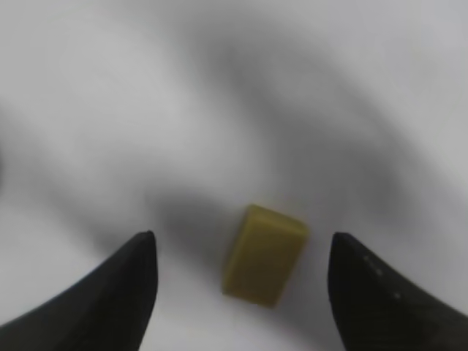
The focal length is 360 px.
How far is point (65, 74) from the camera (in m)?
0.120
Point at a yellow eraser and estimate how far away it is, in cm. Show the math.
Position in the image: (263, 253)
Opposite edges: (245, 300), (281, 213)
Span in the image = √((281 - 245)² + (300 - 213)²) = 94 px
Physical span ≈ 3.4 cm
Distance from the camera = focal length × physical span / span in the image = 360 × 3.4 / 94 = 13.0 cm
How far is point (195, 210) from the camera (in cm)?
13.3
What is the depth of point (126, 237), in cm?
13.5
